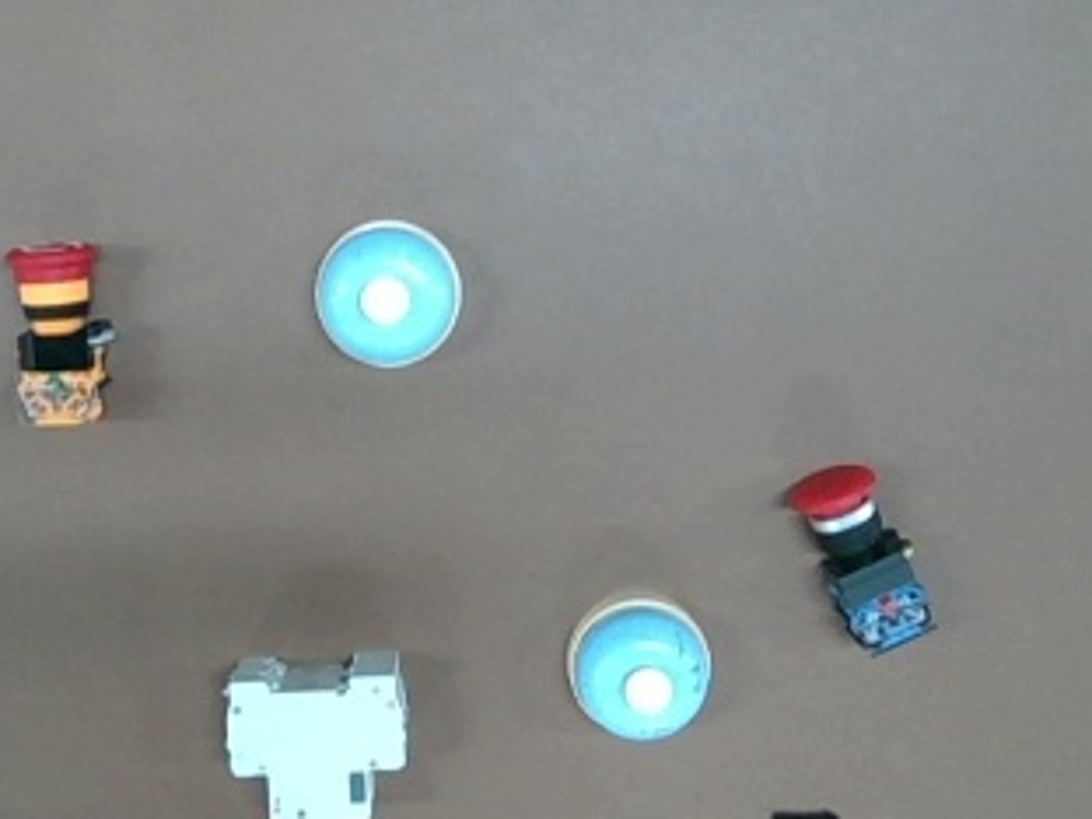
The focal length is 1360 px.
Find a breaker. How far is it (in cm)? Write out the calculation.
Pixel: (320, 733)
Edges: (225, 748), (407, 737)
Span in the image = sqrt((407 - 225)^2 + (748 - 737)^2) = 182 px
True span: about 8.0 cm
Depth = focal length * true span / span in the image = 1360 * 8.0 / 182 = 59.8 cm
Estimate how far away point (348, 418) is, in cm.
61.4
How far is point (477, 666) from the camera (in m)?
0.626
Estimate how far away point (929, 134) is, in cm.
60.0
